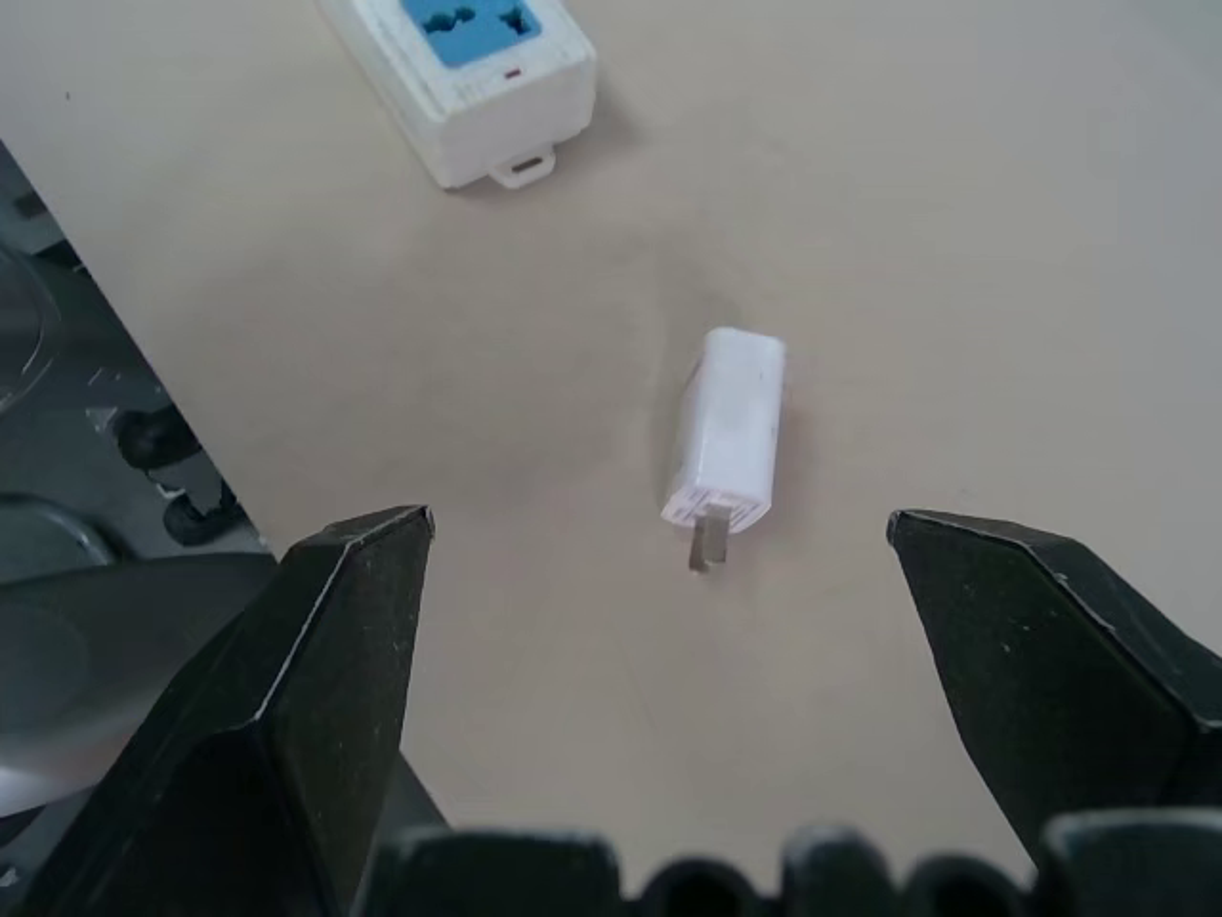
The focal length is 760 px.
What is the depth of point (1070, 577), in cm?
7.0
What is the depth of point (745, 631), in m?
0.202
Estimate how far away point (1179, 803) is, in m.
0.059
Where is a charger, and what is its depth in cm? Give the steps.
Position in the image: (736, 430)
Edge pixels: (703, 570), (751, 334)
Span in the image = sqrt((751 - 703)**2 + (570 - 334)**2) = 241 px
Physical span ~ 6.3 cm
Distance from the camera = focal length * physical span / span in the image = 760 * 6.3 / 241 = 19.9 cm
